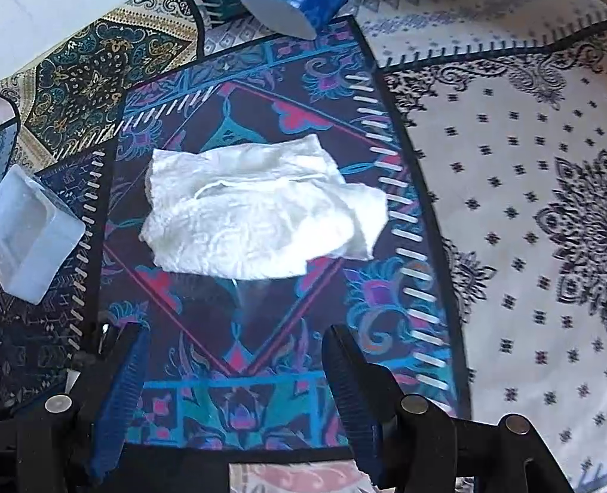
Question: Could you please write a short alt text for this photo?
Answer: A white tissue or cloth lies on a colourful patterned patchwork fabric in front of a robot gripper.

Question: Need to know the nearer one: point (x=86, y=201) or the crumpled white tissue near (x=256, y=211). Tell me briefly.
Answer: Pretty sure it's the crumpled white tissue near (x=256, y=211).

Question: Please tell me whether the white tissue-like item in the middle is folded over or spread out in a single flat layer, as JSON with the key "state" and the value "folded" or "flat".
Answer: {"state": "folded"}

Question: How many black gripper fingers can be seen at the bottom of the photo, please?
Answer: Two fingers

